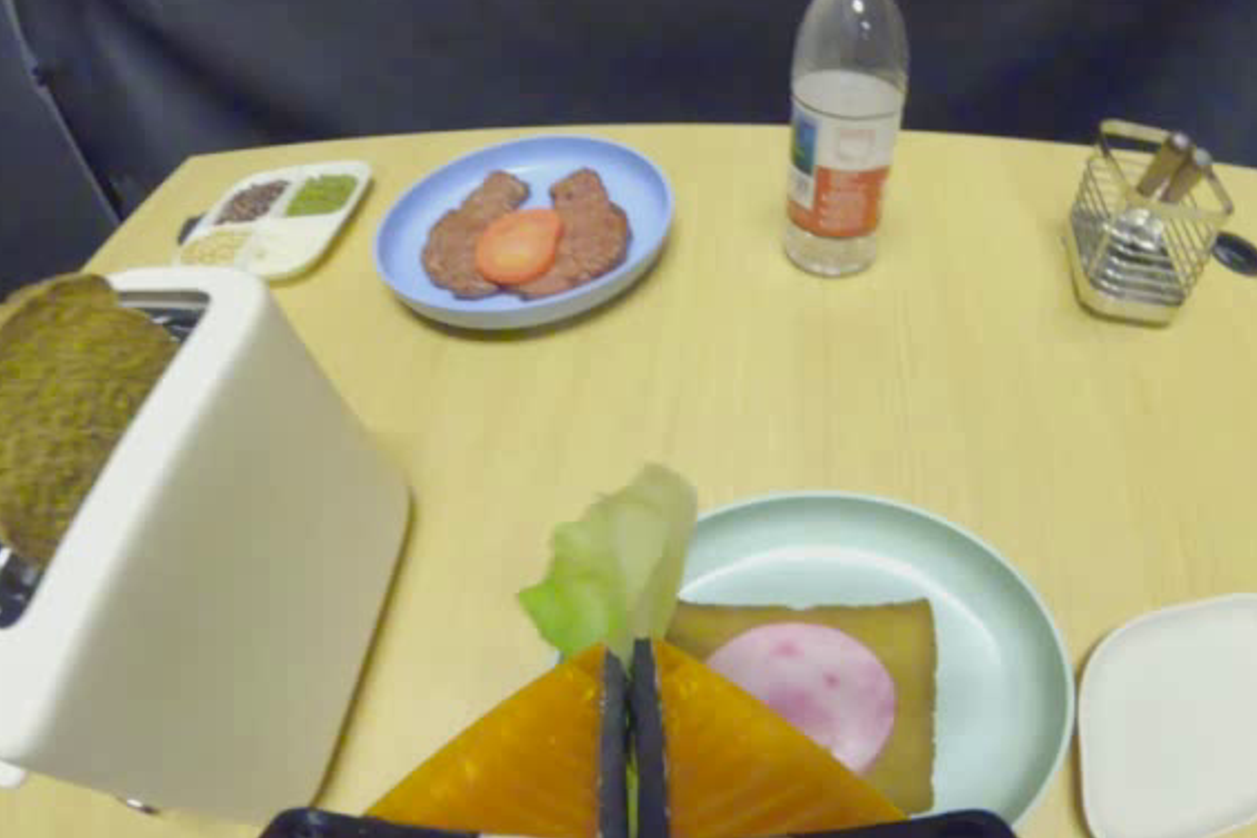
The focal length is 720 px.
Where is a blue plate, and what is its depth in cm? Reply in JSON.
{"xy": [542, 154], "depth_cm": 55.0}
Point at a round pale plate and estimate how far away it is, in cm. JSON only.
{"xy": [798, 551], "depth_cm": 29.8}
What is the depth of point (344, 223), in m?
0.542
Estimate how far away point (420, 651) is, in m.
0.285
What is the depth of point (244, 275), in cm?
22.9
